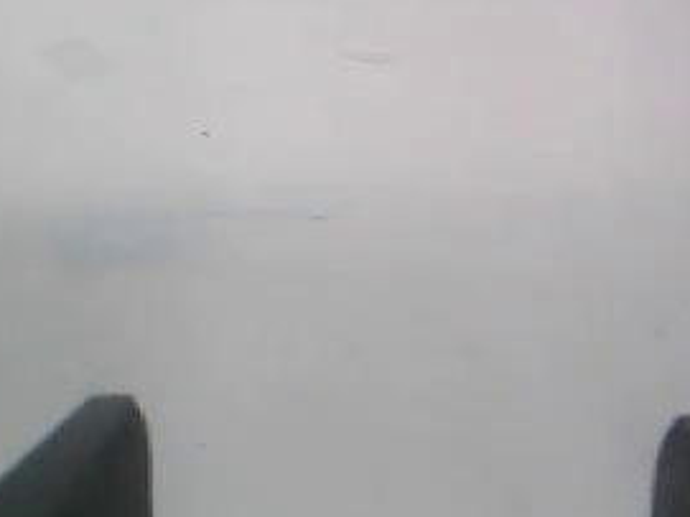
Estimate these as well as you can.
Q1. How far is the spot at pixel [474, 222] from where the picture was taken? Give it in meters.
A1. Maybe 0.505 meters.

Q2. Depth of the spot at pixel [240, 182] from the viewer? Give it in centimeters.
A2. The camera is 53.5 centimeters from the spot at pixel [240, 182].

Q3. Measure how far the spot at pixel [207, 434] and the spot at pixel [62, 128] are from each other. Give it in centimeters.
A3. About 22.6 centimeters apart.

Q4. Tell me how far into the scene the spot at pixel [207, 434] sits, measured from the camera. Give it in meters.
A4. About 0.401 meters.

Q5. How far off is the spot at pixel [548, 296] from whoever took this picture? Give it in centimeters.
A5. That's 46.0 centimeters.

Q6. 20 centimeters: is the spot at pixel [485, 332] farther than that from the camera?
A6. Yes.

